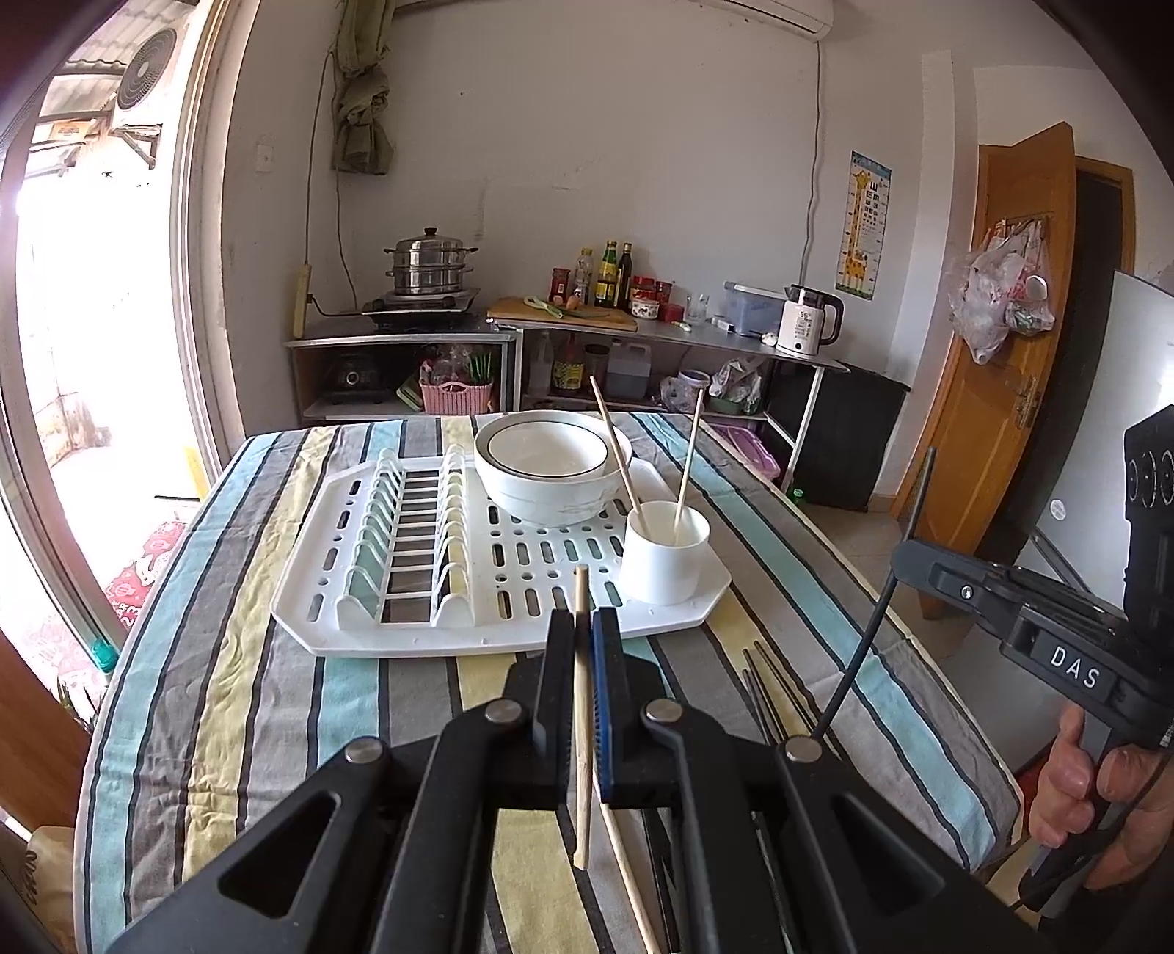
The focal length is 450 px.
Q1. Fingers open to 1 inch. Is the white cup at <658, 571> too wide for them?
A1. yes

Q2. The white plastic drying rack at <405, 561> is where the white cup at <658, 571> has to end up. Which way does it move, left or right?
A2. left

Q3. The location of the white cup at <658, 571>: how do I move the round white bowl at <544, 501> there, using the camera's left/right, up/down and forward/back?
A3. right 3.6 inches, down 2.1 inches, back 1.8 inches

